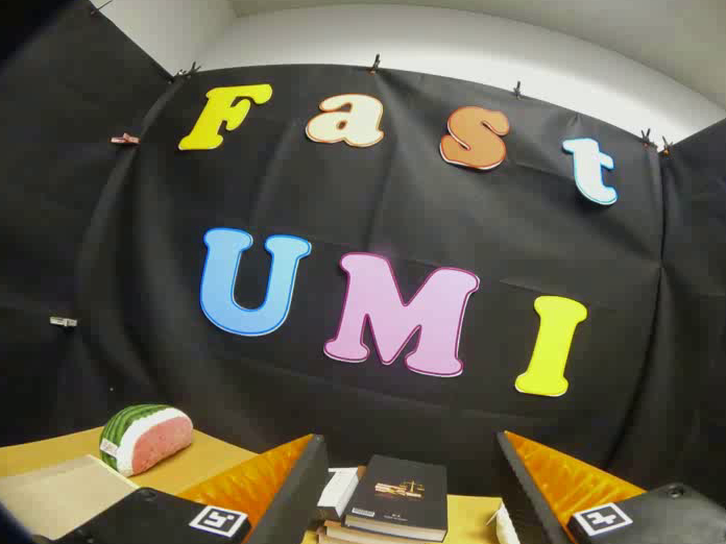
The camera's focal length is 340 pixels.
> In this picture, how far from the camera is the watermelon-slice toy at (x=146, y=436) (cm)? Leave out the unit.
51
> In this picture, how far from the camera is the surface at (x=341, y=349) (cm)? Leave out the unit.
82
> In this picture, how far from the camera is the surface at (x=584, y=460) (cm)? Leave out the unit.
69
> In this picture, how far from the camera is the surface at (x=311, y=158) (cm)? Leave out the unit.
92
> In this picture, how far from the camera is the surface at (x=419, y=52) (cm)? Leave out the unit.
106
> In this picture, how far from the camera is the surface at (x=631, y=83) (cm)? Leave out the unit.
96
